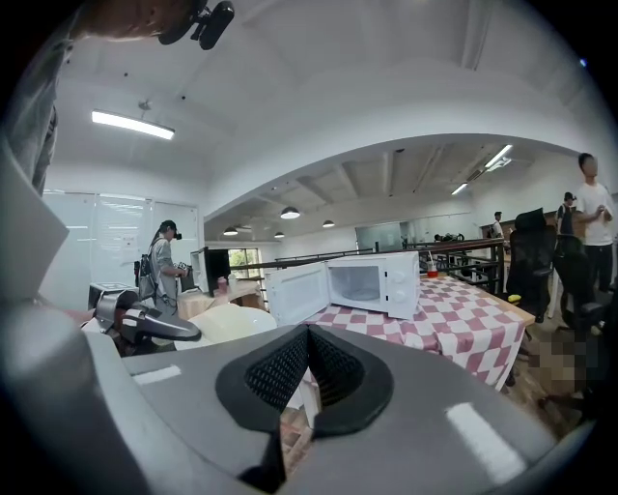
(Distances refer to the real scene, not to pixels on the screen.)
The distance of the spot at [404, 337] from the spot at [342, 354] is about 48 centimetres.
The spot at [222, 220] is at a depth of 464 centimetres.
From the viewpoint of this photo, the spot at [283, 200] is 508 centimetres away.
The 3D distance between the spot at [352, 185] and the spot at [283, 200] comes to 256 centimetres.
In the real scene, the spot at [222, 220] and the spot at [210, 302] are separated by 438 centimetres, point to point.
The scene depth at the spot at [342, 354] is 7 centimetres.
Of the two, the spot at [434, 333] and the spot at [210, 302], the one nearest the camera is the spot at [434, 333].
